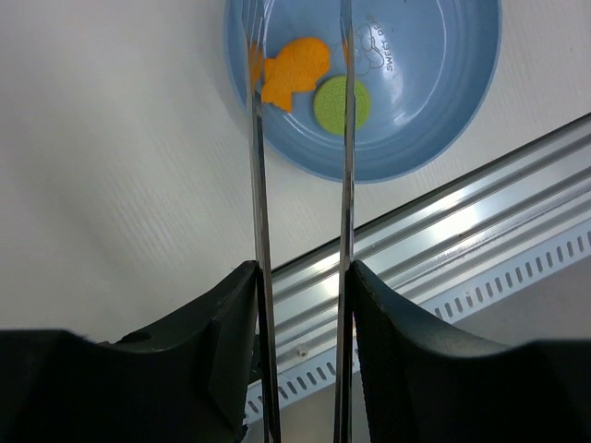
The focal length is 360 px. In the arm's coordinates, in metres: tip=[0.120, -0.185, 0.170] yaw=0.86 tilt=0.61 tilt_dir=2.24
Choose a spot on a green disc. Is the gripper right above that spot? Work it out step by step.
Green disc: pixel (329, 99)
Where the gripper would land: (279, 194)
Offset right in the image ≈ 0.038 m
Offset up in the image ≈ 0.075 m
Image right, in the arm's axes = (cos(yaw), sin(yaw)) = (cos(0.86), sin(0.86)) = (0.652, 0.758)
Image up, in the arm's axes = (-sin(yaw), cos(yaw)) = (-0.758, 0.652)
Move = offset right × image right + offset up × image up = 0.038 × (0.652, 0.758) + 0.075 × (-0.758, 0.652) = (-0.032, 0.078) m
Target = tip + move = (0.120, -0.185) + (-0.032, 0.078) = (0.088, -0.107) m
Distance to move = √((-0.032)² + 0.078²) = 0.084 m
Lined up (within 0.02 m)? 0.084 ≥ 0.02, so no
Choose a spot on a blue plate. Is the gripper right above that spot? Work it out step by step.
Blue plate: pixel (426, 53)
Where the gripper would land: (279, 194)
Offset right in the image ≈ 0.115 m
Offset up in the image ≈ 0.110 m
Image right, in the arm's axes = (cos(yaw), sin(yaw)) = (cos(0.86), sin(0.86)) = (0.652, 0.758)
Image up, in the arm's axes = (-sin(yaw), cos(yaw)) = (-0.758, 0.652)
Move = offset right × image right + offset up × image up = 0.115 × (0.652, 0.758) + 0.110 × (-0.758, 0.652) = (-0.008, 0.159) m
Target = tip + move = (0.120, -0.185) + (-0.008, 0.159) = (0.112, -0.026) m
Distance to move = √((-0.008)² + 0.159²) = 0.159 m
Lined up (within 0.02 m)? 0.159 ≥ 0.02, so no
